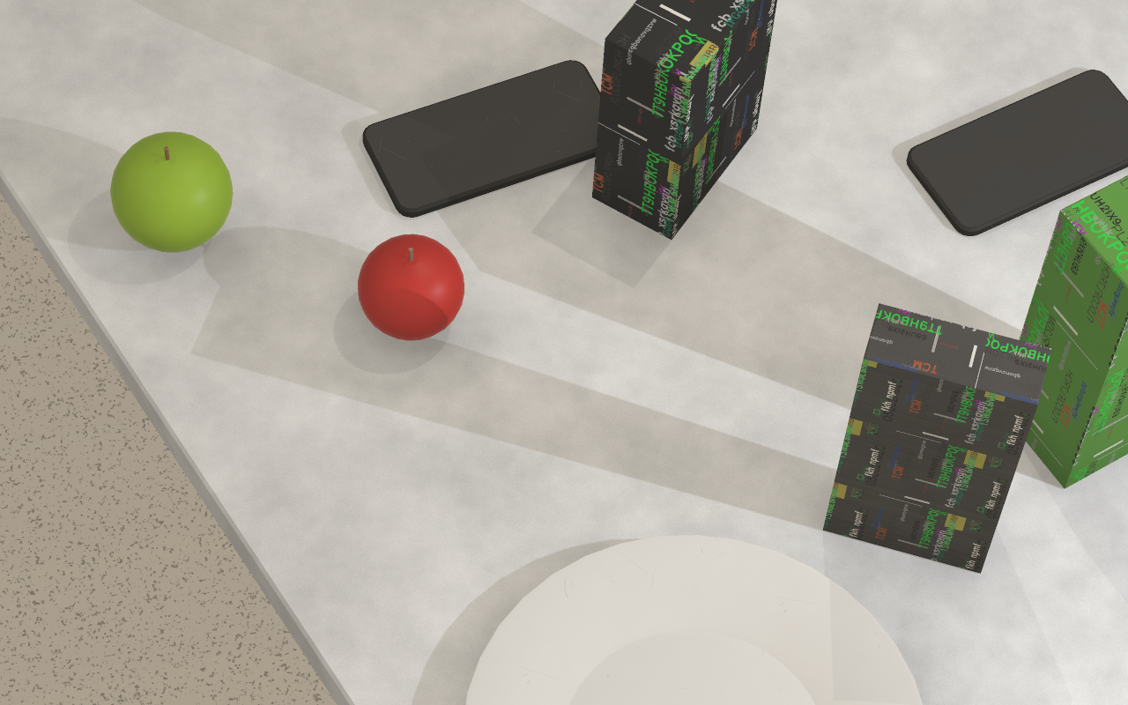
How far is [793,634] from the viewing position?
5.200 feet

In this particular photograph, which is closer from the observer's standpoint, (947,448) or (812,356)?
(947,448)

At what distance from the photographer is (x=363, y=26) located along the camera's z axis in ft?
5.98

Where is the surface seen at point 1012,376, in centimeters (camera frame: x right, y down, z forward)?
(23.3, 1.3, 147.7)

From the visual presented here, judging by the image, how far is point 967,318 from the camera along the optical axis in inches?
67.60

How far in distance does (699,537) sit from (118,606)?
83.7cm

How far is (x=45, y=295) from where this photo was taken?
8.120 ft

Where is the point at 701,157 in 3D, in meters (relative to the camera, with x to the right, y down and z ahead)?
(0.083, -0.117, 1.707)

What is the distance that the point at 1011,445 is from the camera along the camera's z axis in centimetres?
150.6

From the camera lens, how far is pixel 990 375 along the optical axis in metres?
1.48

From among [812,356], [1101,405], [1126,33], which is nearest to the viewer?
[1101,405]

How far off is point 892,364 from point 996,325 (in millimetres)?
255

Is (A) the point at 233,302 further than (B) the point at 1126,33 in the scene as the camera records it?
No

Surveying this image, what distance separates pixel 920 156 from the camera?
1772 millimetres

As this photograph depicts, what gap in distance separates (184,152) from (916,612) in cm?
50.4

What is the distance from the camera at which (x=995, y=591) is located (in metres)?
1.61

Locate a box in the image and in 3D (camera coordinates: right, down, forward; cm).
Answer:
[934,437], at (19.8, 4.5, 152.1)

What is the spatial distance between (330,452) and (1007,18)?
1.780 ft
